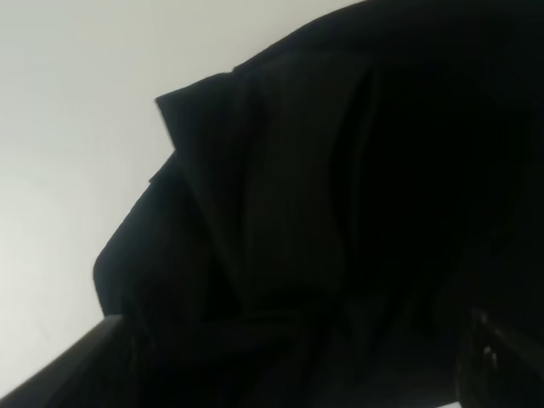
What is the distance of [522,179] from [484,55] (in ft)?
0.182

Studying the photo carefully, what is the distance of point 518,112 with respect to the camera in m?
0.222

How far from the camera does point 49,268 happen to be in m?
0.272

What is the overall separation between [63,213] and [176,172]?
2.83 inches

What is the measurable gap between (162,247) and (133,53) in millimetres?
96

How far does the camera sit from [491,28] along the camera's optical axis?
0.217 m

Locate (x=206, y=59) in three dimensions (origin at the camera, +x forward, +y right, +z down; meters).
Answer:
(0.250, -0.031, -0.068)

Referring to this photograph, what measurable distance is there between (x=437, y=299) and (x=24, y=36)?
237 mm

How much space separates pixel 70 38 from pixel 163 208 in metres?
0.098

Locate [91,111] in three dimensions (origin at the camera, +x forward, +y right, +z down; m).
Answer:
(0.260, -0.090, -0.045)

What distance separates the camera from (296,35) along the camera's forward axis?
0.235m

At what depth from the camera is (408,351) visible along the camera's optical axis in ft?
0.780

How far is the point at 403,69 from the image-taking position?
0.728 ft

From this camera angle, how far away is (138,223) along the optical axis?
0.243m

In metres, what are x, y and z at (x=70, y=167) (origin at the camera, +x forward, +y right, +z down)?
(0.264, -0.102, -0.017)

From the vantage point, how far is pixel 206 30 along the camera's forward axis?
0.249 m

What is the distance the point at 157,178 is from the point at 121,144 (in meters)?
0.029

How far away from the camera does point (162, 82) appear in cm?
25.4
